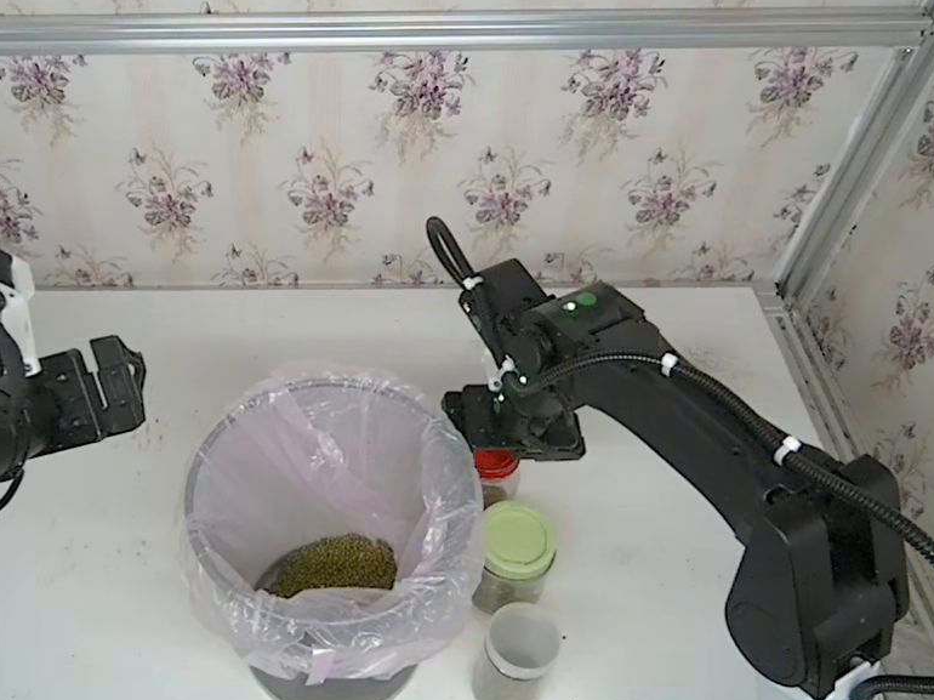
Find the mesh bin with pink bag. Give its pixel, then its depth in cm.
(331, 535), 95.2 cm
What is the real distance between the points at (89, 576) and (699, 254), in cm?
91.9
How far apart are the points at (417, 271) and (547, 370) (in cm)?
61.6
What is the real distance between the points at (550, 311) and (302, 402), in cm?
23.5
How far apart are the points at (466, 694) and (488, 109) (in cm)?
67.6
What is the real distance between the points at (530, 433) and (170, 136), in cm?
60.3
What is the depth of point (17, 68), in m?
1.019
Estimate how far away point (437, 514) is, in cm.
69.4
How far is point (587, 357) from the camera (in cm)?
63.0
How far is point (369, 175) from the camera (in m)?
1.147
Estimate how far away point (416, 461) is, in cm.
74.6
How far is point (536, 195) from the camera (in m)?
1.178
